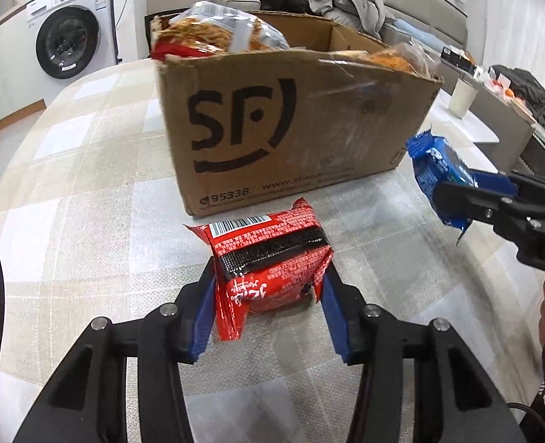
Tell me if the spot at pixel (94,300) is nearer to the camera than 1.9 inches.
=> No.
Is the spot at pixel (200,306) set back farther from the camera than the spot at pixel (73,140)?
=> No.
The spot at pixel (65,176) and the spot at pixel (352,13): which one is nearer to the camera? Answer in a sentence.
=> In the depth comparison of the spot at pixel (65,176) and the spot at pixel (352,13), the closer one is the spot at pixel (65,176).
